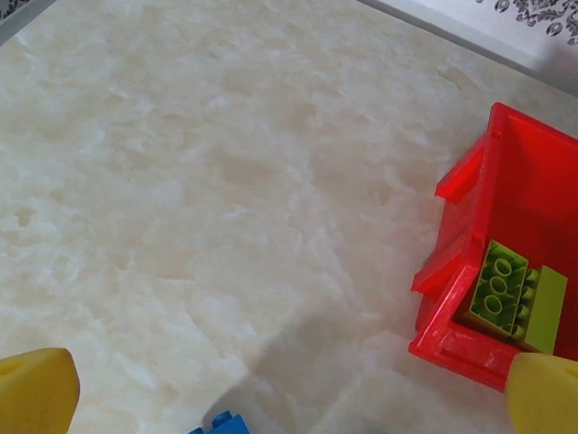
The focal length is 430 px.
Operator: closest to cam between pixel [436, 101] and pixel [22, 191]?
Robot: Pixel [22, 191].
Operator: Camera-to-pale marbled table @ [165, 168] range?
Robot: 31.6 cm.
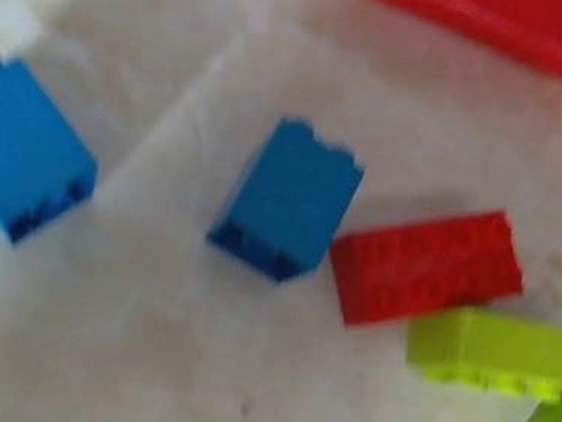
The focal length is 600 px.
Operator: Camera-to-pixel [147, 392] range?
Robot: 18.3 cm.
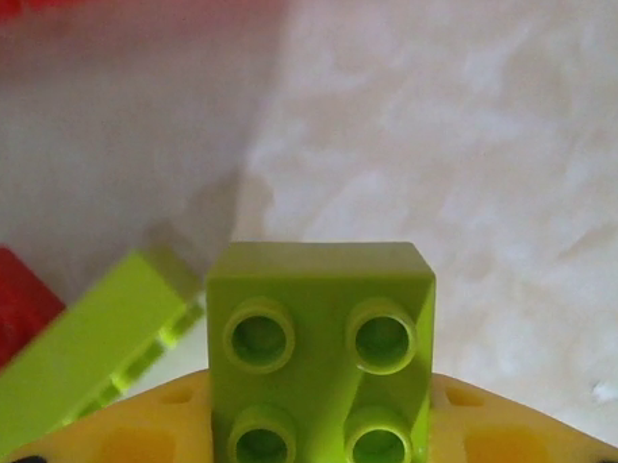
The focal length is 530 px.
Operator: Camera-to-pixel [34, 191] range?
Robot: 15.7 cm.
